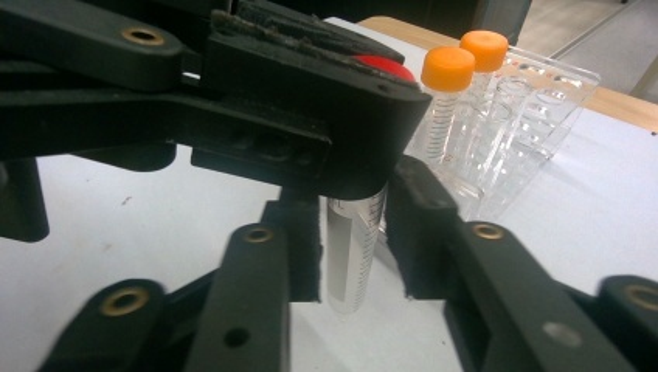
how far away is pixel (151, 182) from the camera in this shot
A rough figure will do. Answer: 0.26 meters
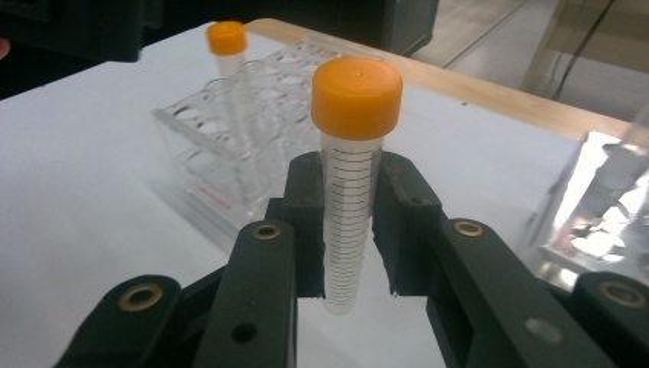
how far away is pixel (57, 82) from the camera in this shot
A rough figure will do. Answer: 0.38 meters
